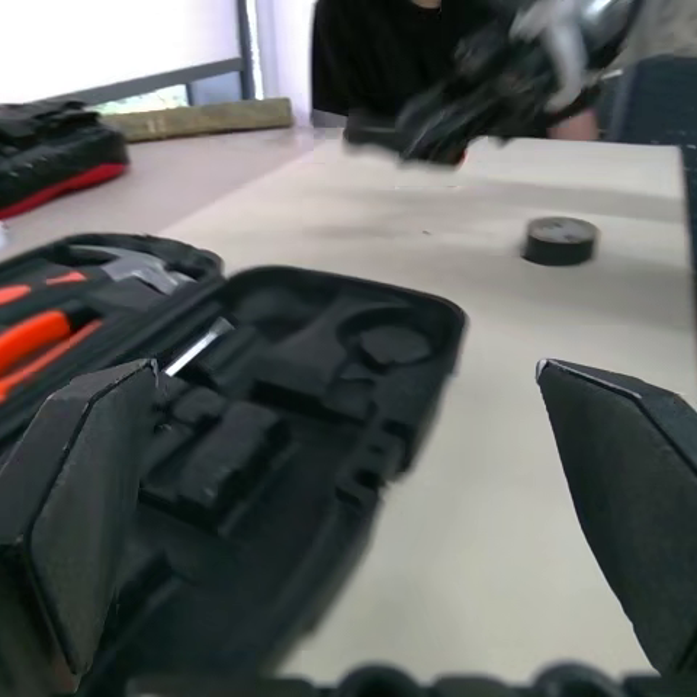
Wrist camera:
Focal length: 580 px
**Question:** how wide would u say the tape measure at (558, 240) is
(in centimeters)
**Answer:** About 4.6 centimeters.

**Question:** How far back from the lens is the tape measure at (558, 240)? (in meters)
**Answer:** About 0.378 meters.

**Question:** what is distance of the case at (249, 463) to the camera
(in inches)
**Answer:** About 8.1 inches.

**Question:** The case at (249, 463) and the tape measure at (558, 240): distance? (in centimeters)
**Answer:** About 28.0 centimeters.

